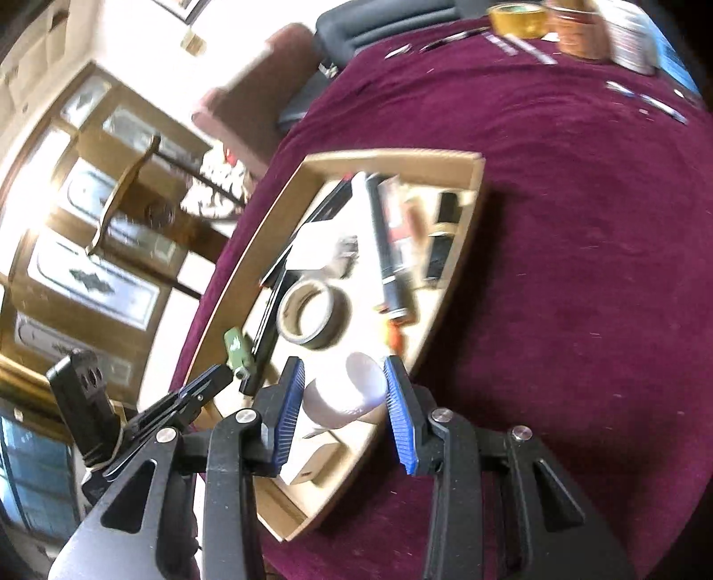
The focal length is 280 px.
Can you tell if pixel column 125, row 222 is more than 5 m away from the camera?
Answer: no
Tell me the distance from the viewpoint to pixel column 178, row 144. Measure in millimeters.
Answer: 2315 mm
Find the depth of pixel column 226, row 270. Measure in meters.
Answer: 0.339 m
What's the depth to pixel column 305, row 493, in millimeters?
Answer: 163 mm
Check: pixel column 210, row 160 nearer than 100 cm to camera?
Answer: no
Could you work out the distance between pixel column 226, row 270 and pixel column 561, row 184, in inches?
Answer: 14.7 in
